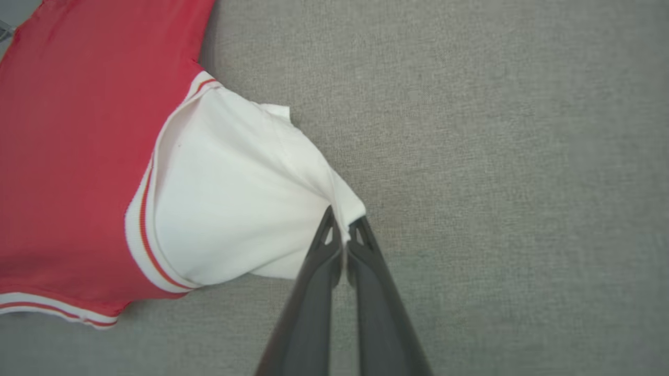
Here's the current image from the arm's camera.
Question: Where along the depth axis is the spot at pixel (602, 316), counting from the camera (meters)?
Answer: 0.126 meters.

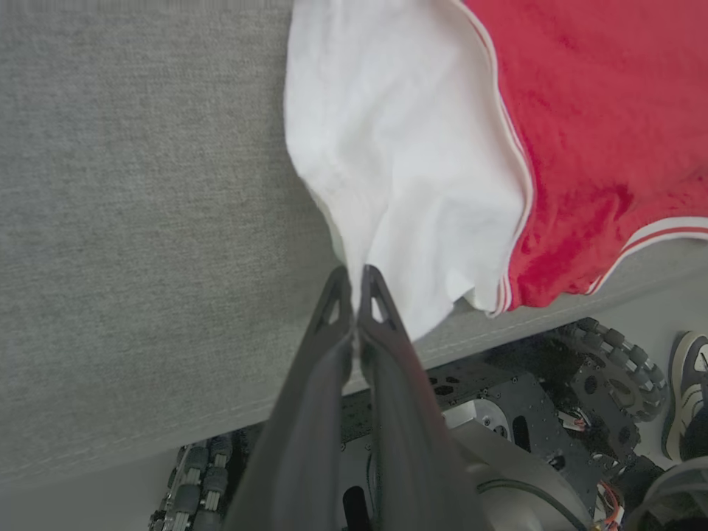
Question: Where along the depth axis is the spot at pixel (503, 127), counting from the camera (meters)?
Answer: 0.156 meters.

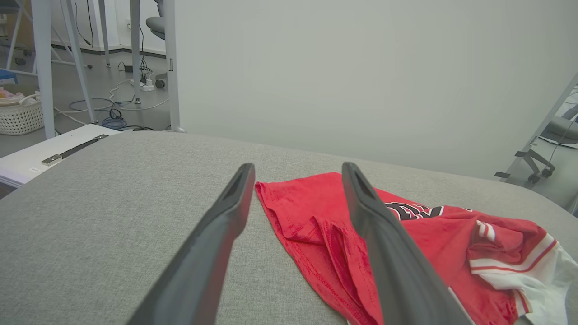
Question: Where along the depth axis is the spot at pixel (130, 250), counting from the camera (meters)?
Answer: 0.218 meters.

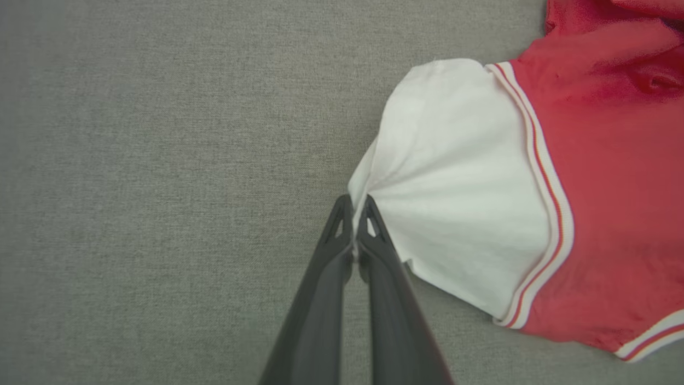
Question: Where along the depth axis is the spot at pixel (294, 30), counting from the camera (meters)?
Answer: 0.180 meters.

